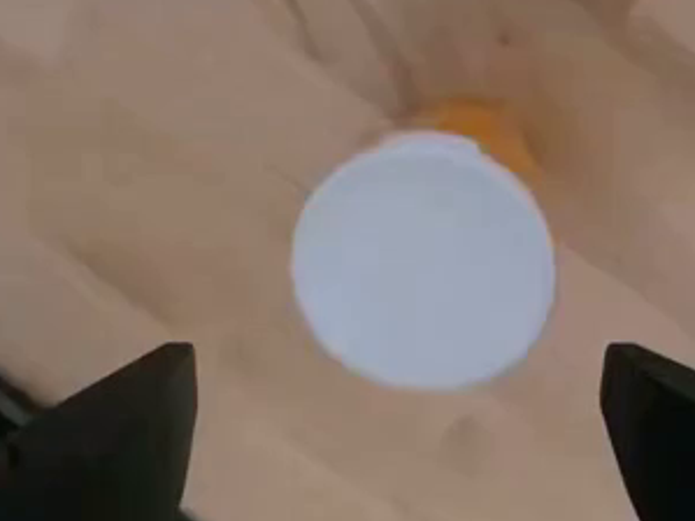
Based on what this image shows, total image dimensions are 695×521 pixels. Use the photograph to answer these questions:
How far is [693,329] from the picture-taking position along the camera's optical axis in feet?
0.615

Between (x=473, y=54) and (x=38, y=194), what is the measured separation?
132mm

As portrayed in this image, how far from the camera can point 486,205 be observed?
122 millimetres

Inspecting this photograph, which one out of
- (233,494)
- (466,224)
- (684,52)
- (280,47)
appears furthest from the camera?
(233,494)

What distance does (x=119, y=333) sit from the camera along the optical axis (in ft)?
0.761

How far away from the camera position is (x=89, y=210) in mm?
219

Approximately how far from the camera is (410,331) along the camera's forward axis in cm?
13.1

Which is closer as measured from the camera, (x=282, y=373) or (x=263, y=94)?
(x=263, y=94)

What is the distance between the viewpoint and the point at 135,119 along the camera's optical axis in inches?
8.03

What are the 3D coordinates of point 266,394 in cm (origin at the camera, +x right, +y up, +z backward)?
(-2.4, -4.0, -22.6)

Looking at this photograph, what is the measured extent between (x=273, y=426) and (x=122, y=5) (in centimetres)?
12.8

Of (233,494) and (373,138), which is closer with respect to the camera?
(373,138)

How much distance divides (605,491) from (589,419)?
23 millimetres

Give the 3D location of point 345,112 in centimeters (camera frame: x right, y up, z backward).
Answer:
(-0.1, 3.7, -18.9)

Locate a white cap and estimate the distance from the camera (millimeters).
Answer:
(426,261), 126 millimeters

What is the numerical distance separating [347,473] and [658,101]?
13.6 centimetres

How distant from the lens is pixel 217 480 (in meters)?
0.244

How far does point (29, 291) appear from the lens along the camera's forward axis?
0.235 meters
